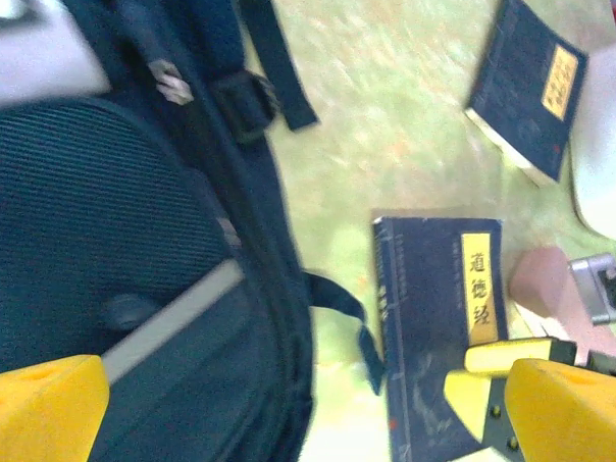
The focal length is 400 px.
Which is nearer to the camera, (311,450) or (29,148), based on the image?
(29,148)

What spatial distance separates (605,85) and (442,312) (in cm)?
35.4

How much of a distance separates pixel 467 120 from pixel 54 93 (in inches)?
13.63

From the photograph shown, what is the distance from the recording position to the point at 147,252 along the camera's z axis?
156 mm

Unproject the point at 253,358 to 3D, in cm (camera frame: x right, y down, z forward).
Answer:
(-2.4, 5.5, 17.3)

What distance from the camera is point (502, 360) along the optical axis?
0.999 ft

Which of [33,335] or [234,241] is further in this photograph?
[234,241]

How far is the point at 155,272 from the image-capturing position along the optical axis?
15.6 centimetres

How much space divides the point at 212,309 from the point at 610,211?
461 millimetres

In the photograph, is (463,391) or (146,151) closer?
(146,151)

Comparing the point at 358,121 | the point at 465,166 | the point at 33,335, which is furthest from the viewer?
the point at 465,166

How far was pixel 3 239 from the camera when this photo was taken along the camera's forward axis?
135 millimetres

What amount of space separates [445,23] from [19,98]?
374 millimetres

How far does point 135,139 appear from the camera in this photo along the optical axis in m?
0.162

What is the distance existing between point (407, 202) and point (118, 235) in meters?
0.234

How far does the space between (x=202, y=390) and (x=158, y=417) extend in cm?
1.9

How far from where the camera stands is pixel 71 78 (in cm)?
15.8

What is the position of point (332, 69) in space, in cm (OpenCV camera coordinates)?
(1.9, -12.4, 30.6)

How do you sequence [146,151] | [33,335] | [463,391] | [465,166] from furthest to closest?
[465,166]
[463,391]
[146,151]
[33,335]

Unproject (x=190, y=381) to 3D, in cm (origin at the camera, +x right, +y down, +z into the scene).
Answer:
(-4.7, 6.0, 15.8)

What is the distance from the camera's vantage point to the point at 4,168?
0.459ft

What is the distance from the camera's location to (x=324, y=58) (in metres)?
0.303

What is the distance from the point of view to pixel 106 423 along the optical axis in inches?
5.57
